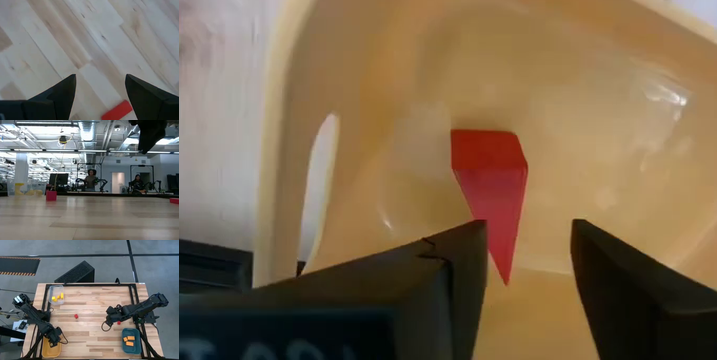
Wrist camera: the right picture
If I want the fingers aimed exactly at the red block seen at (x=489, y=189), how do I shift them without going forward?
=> left 0.013 m and up 0.011 m
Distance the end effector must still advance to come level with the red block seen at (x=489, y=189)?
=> 0.013 m
